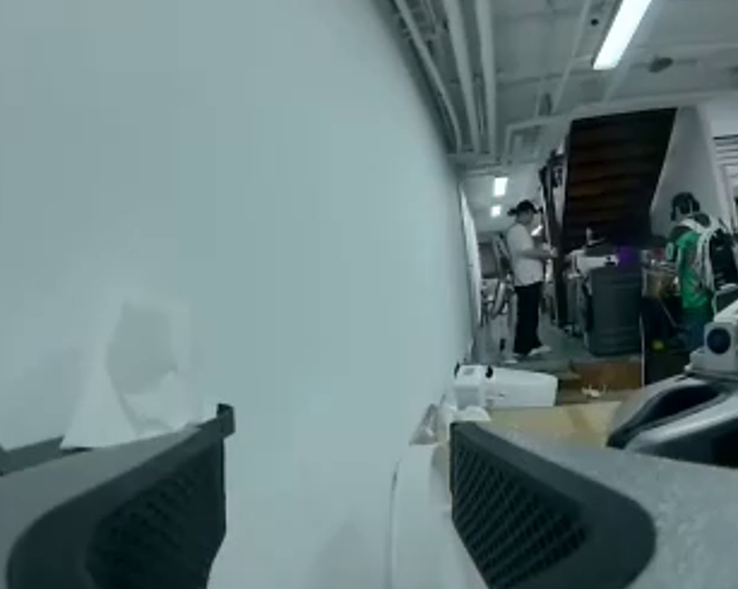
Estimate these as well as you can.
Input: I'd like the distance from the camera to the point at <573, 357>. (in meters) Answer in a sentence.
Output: From the viewpoint of this photo, the point at <573, 357> is 3.59 m away.
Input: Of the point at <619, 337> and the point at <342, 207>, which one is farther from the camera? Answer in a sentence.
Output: Ranking the point at <342, 207> and the point at <619, 337> by depth, the farther comes out as the point at <619, 337>.
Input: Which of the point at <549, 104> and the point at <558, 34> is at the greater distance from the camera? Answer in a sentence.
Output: Comparing how far the point at <549, 104> and the point at <558, 34> are from the camera, the farther is the point at <549, 104>.
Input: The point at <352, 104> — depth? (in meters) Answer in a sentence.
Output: The picture puts the point at <352, 104> at a depth of 0.95 m.
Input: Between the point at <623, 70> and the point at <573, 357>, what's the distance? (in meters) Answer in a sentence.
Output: The Euclidean distance from the point at <623, 70> to the point at <573, 357> measures 2.79 m.
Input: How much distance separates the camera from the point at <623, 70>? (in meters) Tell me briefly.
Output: The depth of the point at <623, 70> is 2.50 m.
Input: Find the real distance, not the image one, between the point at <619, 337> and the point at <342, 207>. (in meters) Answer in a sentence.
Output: Measured point to point, the point at <619, 337> and the point at <342, 207> are 3.71 m apart.
